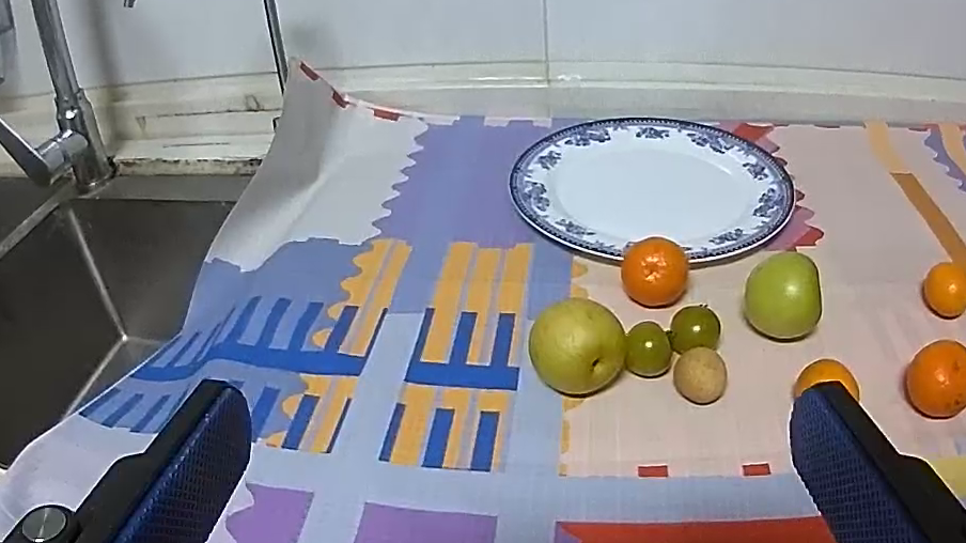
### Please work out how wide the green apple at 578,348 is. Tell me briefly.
1.8 in or so.

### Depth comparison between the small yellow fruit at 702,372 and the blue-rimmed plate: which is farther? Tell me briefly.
The blue-rimmed plate is further.

